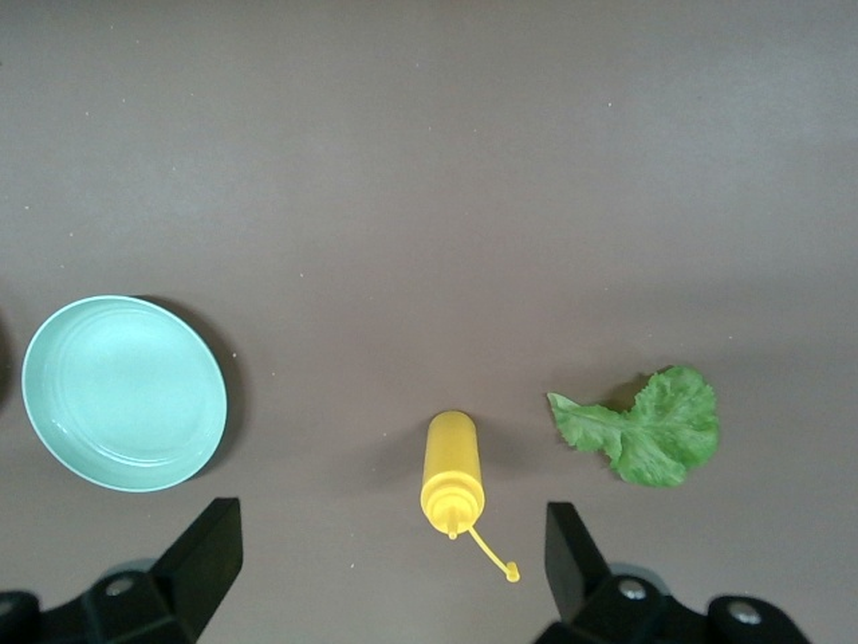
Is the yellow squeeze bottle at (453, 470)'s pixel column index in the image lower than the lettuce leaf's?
yes
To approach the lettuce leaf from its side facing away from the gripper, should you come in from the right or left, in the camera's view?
right
